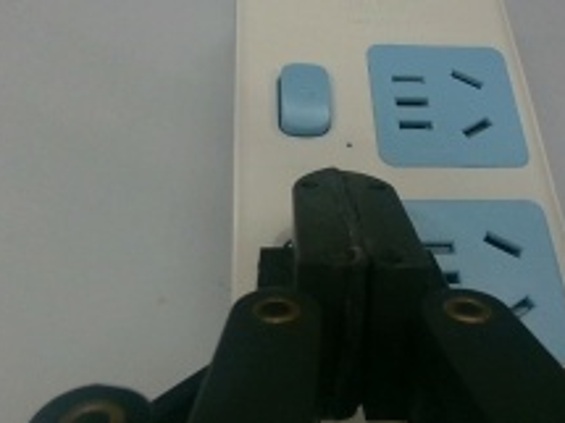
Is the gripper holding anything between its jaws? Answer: No, the jaws are closed together and nothing can be seen held between them.
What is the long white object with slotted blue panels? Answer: A power strip
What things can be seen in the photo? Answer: A white power strip with blue sockets and a blue switch, a black gripper, and a plain grey surface.
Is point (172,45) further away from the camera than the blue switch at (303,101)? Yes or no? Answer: Yes.
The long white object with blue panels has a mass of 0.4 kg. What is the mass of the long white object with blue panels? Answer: Its mass is 0.4 kg.
